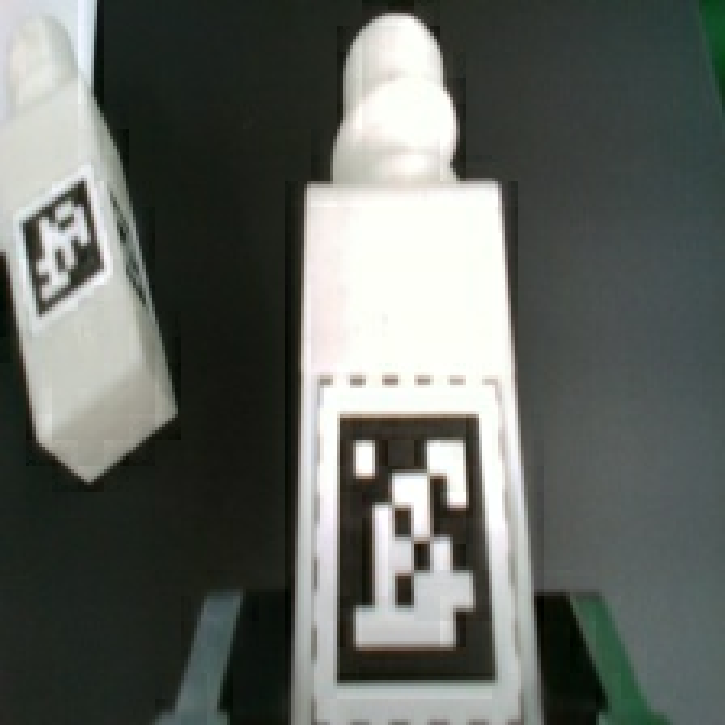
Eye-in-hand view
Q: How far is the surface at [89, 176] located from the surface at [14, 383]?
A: 2.0 in.
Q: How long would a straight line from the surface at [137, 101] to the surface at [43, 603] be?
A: 4.1 in.
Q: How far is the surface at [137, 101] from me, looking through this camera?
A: 7.7 in.
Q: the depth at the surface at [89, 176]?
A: 6.1 in.
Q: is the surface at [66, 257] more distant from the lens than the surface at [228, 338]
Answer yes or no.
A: No.
